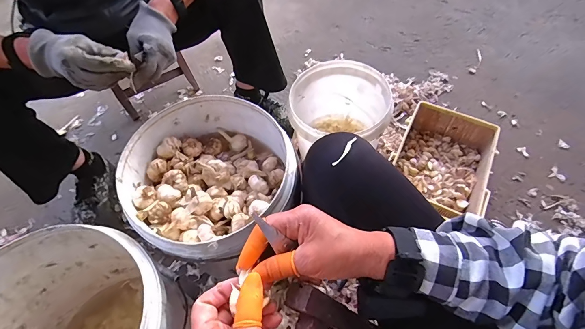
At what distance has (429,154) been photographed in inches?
34.73

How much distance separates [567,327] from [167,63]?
657mm

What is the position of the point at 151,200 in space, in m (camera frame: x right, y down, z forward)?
(-0.252, 0.064, 0.583)

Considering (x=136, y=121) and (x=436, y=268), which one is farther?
(x=136, y=121)

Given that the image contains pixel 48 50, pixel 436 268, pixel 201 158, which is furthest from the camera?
pixel 201 158

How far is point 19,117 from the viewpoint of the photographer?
2.173 feet

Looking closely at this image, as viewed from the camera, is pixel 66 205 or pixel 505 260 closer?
pixel 505 260

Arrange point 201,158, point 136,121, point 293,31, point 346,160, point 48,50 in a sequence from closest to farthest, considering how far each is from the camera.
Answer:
1. point 346,160
2. point 48,50
3. point 201,158
4. point 136,121
5. point 293,31

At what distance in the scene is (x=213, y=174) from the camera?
627 millimetres

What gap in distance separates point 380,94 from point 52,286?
2.663 feet

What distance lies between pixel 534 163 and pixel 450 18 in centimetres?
67.8

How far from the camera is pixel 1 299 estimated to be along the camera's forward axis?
0.533 meters

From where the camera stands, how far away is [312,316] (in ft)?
1.050

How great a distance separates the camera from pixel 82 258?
603 mm

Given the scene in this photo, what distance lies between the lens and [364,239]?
31.9cm

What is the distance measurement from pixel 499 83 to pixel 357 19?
22.94 inches

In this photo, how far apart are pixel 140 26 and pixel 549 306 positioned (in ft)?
2.218

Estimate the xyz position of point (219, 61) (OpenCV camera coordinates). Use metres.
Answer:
(-0.271, -0.385, 1.197)

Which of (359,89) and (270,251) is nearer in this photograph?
(270,251)

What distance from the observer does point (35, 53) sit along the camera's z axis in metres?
0.536

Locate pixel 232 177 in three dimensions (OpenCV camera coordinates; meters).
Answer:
(-0.120, 0.025, 0.648)

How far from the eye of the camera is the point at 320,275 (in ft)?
1.014

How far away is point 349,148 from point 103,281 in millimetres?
595
